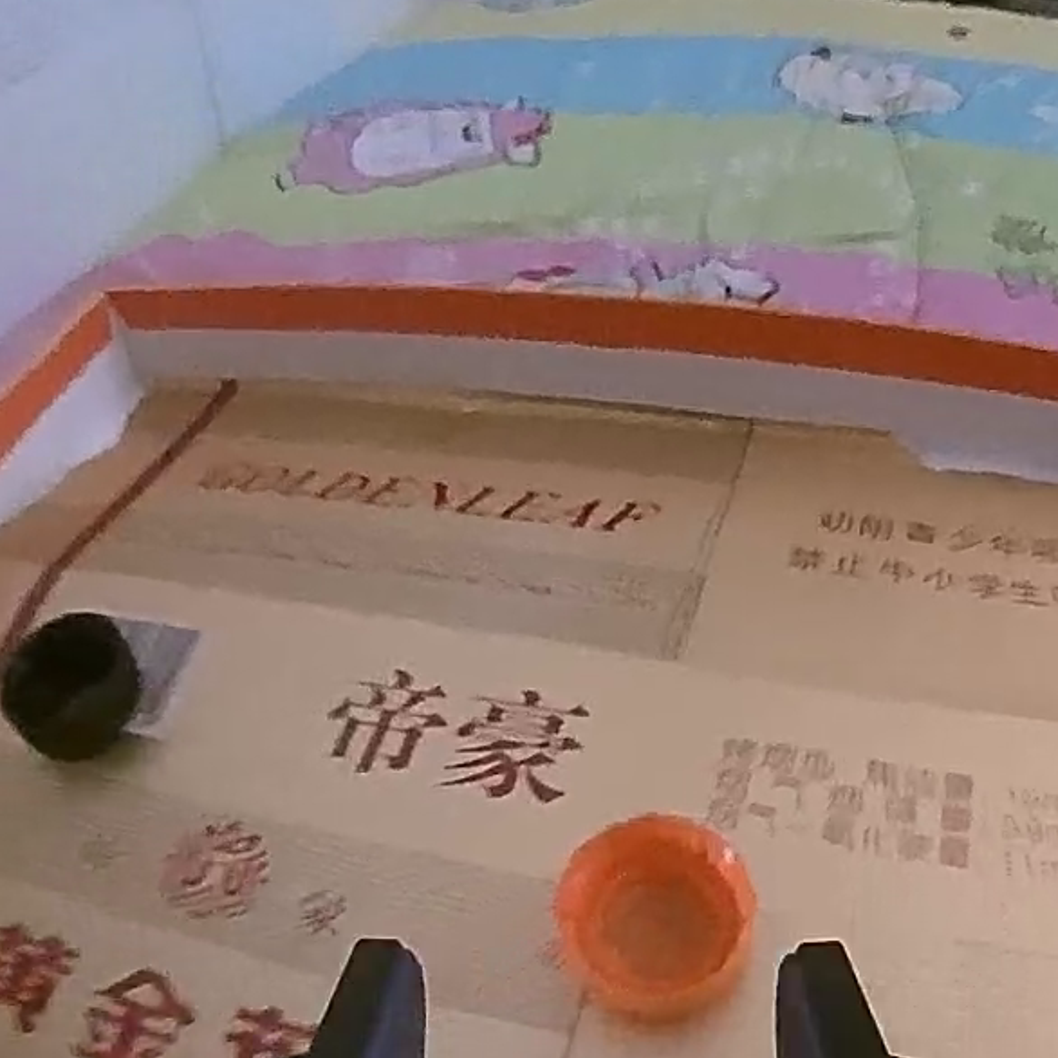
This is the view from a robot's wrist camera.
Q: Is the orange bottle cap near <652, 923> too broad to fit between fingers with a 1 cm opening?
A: yes
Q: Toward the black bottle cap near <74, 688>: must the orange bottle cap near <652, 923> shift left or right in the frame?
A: left
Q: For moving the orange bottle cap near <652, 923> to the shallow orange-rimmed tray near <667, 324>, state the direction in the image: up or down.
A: up
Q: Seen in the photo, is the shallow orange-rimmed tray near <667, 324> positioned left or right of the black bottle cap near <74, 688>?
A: right
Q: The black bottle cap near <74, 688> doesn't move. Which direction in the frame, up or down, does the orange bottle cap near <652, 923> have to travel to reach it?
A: up
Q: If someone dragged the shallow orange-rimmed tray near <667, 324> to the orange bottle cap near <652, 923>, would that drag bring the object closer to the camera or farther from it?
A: closer
